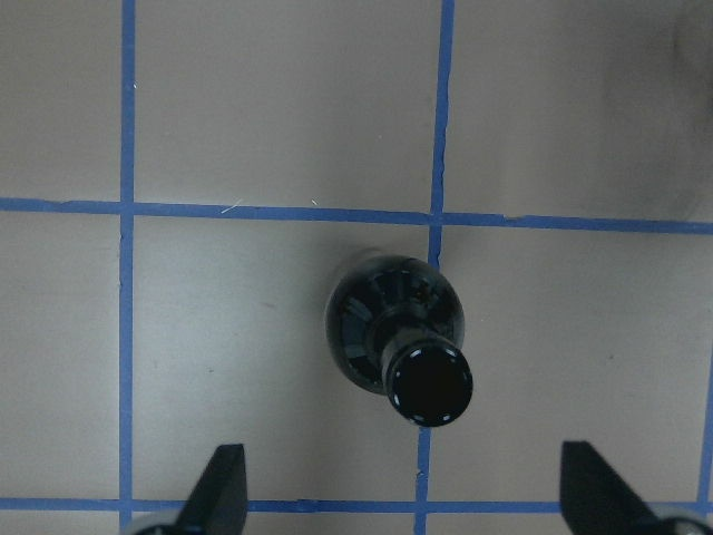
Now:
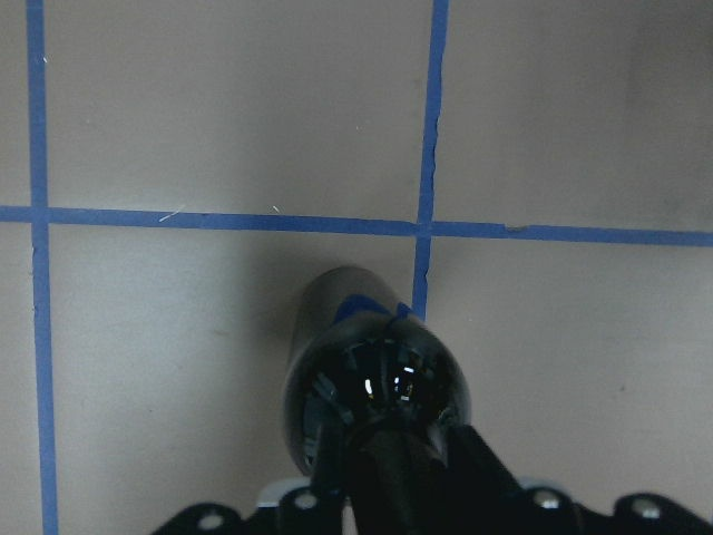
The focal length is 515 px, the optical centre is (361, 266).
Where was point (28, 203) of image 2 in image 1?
[118, 199]
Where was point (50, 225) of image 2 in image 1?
[135, 217]
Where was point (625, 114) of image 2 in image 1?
[603, 122]
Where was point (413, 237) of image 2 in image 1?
[427, 226]
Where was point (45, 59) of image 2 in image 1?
[135, 86]
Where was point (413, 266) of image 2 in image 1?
[428, 250]
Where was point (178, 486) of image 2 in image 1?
[232, 436]
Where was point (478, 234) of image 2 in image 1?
[481, 223]
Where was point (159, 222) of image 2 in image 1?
[221, 214]
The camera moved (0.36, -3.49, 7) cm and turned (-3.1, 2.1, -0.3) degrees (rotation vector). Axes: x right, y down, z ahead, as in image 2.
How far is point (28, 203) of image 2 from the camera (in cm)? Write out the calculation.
In image 1: (118, 199)
Lens distortion: small
Corrected for the turn = (118, 199) rotated by (3.1, -2.1, 0.3) degrees = (93, 168)
Disparity in x = 93 - 28 = 65 px
Pixels from centre = 93 - 361 = -268 px
Depth = (focal length * move right - pixels from centre * move ahead) / disparity = (515 * 0.36 - (-268) * 7) / 65 = (185.4 - (-1876)) / 65 = 2061.4 / 65 = 31.7 cm
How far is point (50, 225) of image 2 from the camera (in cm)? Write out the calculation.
In image 1: (135, 217)
Lens distortion: small
Corrected for the turn = (135, 217) rotated by (3.1, -2.1, 0.3) degrees = (111, 186)
Disparity in x = 111 - 50 = 61 px
Pixels from centre = 111 - 361 = -250 px
Depth = (focal length * move right - pixels from centre * move ahead) / disparity = (515 * 0.36 - (-250) * 7) / 61 = (185.4 - (-1750)) / 61 = 1935.4 / 61 = 31.7 cm
